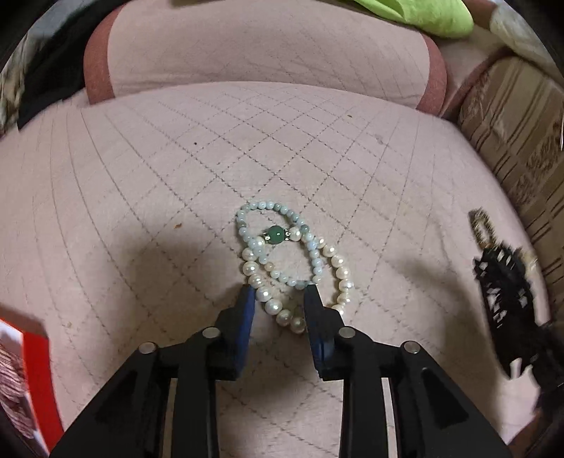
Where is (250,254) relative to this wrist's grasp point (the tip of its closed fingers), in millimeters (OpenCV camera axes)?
(-18, -23, 1)

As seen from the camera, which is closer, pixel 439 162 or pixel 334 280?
pixel 334 280

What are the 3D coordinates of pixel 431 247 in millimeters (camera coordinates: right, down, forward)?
(131, 10, 155)

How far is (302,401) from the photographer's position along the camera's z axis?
0.307 ft

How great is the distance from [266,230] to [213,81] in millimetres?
305

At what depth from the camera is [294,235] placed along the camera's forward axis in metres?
0.143

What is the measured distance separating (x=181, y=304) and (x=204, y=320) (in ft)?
0.056

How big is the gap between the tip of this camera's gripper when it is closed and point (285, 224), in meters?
0.046

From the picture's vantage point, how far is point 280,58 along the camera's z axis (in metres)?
0.265

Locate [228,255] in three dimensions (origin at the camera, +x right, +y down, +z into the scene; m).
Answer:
(-0.032, 0.012, 0.130)

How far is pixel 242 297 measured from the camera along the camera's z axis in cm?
10.4

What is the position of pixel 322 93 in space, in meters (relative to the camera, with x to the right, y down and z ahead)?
(0.063, -0.215, 0.271)

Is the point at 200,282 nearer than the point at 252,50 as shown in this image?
Yes

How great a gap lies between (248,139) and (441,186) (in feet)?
0.720

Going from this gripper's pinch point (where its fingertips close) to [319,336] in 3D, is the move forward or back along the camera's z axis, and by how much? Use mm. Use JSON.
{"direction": "back", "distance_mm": 57}

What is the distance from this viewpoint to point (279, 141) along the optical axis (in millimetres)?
188

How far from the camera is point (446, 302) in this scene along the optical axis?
13.2 centimetres

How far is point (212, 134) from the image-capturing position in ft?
0.597

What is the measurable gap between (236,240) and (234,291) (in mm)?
33

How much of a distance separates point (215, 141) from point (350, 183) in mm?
126

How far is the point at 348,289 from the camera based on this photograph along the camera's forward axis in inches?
5.13

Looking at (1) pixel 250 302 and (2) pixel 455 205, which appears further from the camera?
(2) pixel 455 205

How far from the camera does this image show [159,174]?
0.497 feet

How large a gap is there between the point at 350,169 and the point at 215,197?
0.120 meters

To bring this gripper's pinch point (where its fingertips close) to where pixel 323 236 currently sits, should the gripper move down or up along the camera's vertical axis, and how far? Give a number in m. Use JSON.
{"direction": "up", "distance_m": 0.034}

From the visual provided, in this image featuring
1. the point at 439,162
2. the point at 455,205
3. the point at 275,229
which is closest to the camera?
the point at 275,229

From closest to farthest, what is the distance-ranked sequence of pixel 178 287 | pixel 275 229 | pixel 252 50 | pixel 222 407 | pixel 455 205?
pixel 222 407 < pixel 178 287 < pixel 275 229 < pixel 455 205 < pixel 252 50
